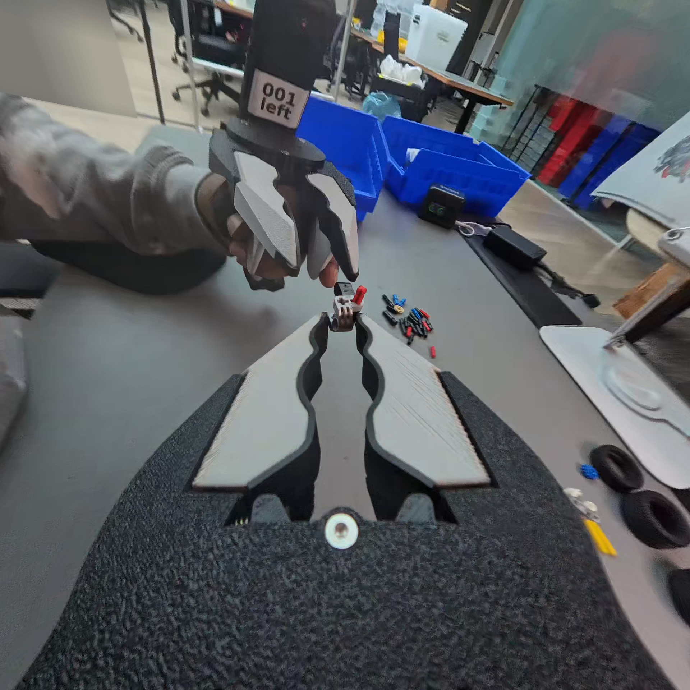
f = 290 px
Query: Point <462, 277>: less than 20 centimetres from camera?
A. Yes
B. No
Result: B
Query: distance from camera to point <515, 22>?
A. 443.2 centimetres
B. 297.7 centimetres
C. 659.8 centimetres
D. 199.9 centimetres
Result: A
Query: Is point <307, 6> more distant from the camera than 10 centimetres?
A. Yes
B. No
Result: A
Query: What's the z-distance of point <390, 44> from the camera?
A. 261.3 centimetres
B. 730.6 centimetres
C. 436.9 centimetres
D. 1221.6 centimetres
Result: A
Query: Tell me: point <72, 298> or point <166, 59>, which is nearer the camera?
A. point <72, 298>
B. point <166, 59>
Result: A
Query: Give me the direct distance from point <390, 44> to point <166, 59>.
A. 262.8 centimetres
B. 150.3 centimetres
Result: A
